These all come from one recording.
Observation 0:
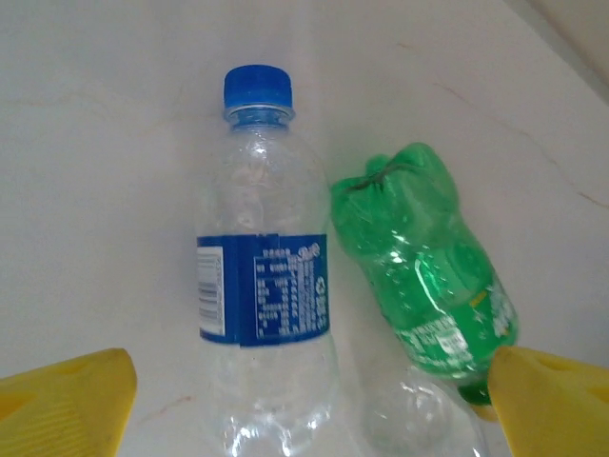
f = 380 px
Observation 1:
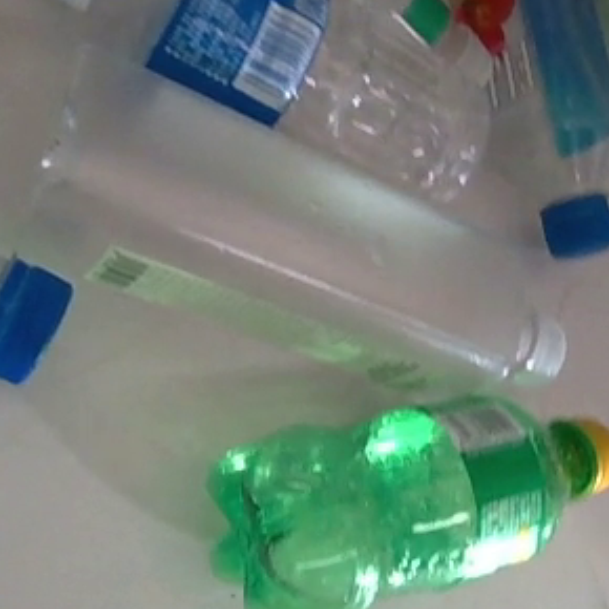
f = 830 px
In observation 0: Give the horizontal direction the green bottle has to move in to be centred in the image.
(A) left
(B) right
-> A
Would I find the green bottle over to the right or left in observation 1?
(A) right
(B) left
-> A
